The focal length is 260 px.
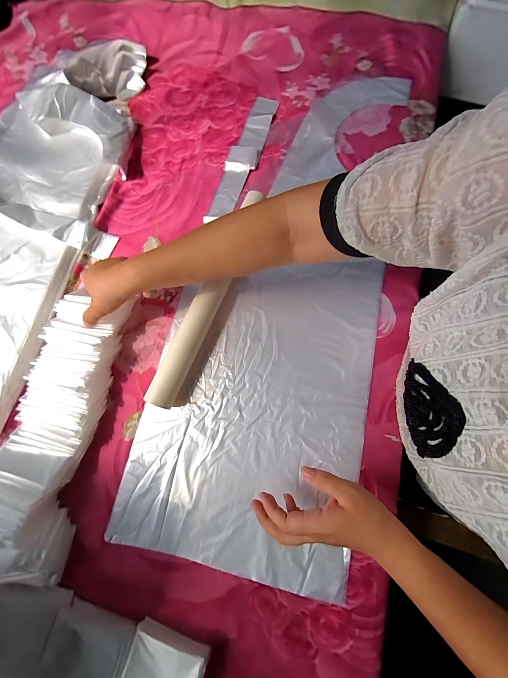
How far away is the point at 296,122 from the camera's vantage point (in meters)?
0.491

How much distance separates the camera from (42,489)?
0.325 metres

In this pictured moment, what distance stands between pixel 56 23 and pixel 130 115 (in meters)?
0.314

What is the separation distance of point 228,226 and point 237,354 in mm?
187

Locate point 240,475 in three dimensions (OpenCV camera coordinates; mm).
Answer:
(-19, 186, 362)

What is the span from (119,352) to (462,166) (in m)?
0.439

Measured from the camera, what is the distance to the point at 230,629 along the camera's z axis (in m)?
0.317

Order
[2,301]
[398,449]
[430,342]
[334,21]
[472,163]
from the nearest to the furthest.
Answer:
[472,163] < [430,342] < [398,449] < [2,301] < [334,21]

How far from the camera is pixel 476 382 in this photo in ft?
0.734

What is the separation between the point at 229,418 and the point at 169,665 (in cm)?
26.7

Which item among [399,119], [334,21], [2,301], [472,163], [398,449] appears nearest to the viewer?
[472,163]

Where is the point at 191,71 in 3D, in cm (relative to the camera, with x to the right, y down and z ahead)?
(-12.6, -53.9, 53.3)

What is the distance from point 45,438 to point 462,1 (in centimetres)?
106.8

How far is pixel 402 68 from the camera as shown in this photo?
19.55 inches

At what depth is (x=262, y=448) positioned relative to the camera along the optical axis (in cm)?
36.9

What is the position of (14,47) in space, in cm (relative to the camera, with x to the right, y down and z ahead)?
(-50.8, -61.8, 56.2)

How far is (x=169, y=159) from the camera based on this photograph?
0.490 meters

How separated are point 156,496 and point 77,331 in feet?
0.831

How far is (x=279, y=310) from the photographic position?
0.416 m

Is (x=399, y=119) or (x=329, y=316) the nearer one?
(x=329, y=316)

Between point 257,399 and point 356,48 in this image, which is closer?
point 257,399

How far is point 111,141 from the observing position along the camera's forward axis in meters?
0.464

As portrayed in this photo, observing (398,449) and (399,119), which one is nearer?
(398,449)
